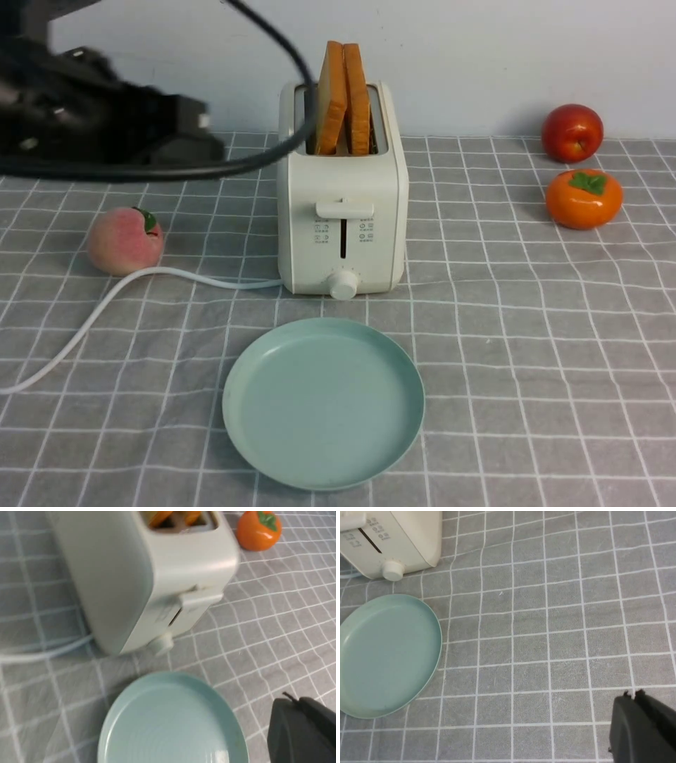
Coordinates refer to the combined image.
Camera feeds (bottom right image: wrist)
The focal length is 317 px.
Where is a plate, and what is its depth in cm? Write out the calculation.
Location: (382, 655)
Edges: (340, 709), (424, 603)
Size in pixels = √((424 - 340)² + (709 - 603)²) = 135 px
Physical size ≈ 19.2 cm
Depth = focal length × physical size / size in pixels = 317 × 19.2 / 135 = 45.1 cm
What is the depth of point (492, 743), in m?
0.390
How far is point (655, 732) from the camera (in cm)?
8.6
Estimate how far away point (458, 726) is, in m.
0.409
